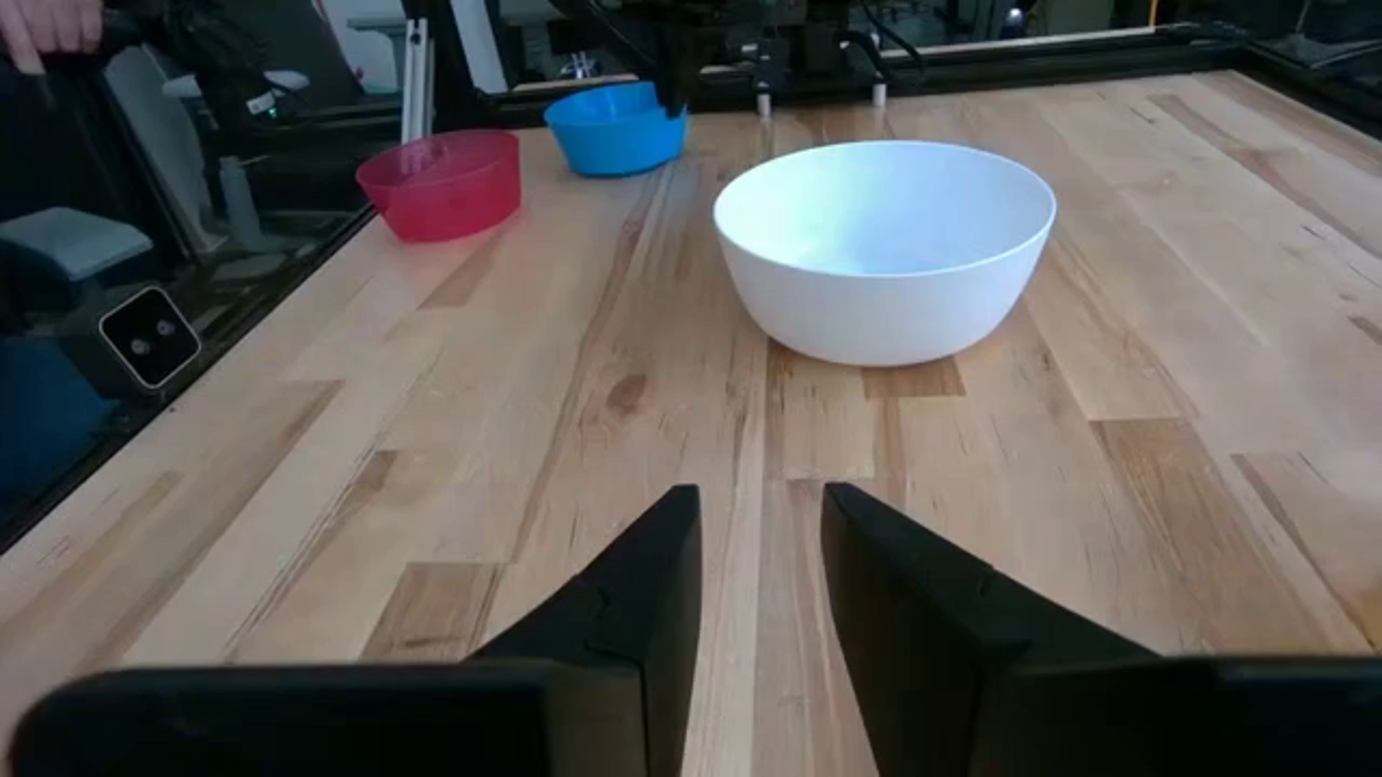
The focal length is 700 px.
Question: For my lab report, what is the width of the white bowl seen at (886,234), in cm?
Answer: 13.4 cm

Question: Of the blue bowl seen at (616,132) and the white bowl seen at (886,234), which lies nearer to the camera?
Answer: the white bowl

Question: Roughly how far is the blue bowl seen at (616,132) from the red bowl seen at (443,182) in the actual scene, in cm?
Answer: 13.7 cm

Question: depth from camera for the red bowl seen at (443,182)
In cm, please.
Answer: 48.0 cm

